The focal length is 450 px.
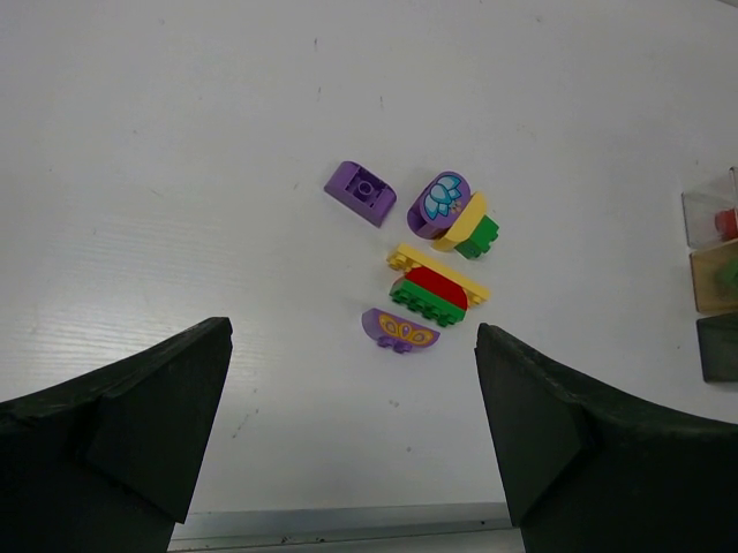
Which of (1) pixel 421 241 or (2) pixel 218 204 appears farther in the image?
(1) pixel 421 241

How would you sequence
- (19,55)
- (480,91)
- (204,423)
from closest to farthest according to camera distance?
(204,423)
(19,55)
(480,91)

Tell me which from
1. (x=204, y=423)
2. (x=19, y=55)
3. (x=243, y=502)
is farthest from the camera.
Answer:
(x=19, y=55)

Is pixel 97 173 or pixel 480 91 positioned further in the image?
pixel 480 91

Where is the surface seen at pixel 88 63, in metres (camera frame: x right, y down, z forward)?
(-0.238, -0.184, 0.379)

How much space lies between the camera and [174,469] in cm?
10.9

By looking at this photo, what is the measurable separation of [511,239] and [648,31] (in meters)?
0.412

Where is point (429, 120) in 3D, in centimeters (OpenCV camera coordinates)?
(6.3, -16.7, 47.1)

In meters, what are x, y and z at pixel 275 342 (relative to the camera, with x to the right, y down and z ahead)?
(-0.077, 0.051, 0.373)

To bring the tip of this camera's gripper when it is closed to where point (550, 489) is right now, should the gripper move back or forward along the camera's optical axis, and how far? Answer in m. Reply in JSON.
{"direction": "back", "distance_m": 0.061}

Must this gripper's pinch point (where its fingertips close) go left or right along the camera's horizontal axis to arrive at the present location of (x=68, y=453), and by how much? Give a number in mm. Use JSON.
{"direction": "left", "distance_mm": 41}

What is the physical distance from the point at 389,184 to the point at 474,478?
28.2cm

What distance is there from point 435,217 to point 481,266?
78mm

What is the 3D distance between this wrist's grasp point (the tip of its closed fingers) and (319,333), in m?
0.241

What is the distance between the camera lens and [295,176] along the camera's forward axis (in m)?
0.412

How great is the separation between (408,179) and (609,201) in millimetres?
252

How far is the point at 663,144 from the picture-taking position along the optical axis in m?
0.575

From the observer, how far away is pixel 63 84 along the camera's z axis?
369 millimetres

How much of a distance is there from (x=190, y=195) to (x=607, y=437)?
37.5 centimetres

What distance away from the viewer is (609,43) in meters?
0.588

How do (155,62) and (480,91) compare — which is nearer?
(155,62)

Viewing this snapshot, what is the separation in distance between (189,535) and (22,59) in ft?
1.303

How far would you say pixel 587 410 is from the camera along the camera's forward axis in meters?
0.076

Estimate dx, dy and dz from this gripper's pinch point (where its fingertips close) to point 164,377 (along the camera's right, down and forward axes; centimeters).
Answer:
(-4.1, 0.5, -4.7)

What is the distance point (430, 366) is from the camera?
0.410 m

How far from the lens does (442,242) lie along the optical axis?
0.423m

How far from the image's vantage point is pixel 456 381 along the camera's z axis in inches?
16.31
